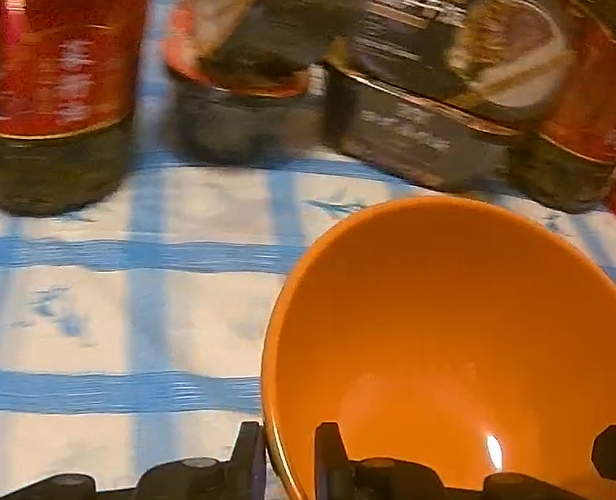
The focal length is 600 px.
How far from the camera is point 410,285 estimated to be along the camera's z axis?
21.0 cm

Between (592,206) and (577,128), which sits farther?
(592,206)

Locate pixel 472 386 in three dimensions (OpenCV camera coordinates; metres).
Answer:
(0.064, 0.052, 0.220)

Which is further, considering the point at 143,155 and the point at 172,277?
the point at 143,155

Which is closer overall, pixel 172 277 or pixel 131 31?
pixel 131 31

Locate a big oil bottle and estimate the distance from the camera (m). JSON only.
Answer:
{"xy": [45, 24], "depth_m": 0.329}

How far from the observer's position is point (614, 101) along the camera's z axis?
517 mm

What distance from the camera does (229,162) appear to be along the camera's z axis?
20.42 inches

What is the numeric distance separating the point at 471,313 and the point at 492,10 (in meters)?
0.360

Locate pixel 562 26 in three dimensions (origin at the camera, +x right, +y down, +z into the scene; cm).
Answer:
(22.7, -20.2, 47.2)

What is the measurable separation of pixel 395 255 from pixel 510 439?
8.6 centimetres

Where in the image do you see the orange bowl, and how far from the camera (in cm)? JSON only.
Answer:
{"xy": [460, 361], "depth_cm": 22.1}

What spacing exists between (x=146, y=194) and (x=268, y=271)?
0.121 metres

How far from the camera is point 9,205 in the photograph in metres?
0.416

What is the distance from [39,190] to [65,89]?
0.287 feet

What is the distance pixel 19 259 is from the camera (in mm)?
392

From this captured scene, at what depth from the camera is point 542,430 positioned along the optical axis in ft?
0.684

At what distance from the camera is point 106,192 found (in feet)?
1.506

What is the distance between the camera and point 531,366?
213 mm
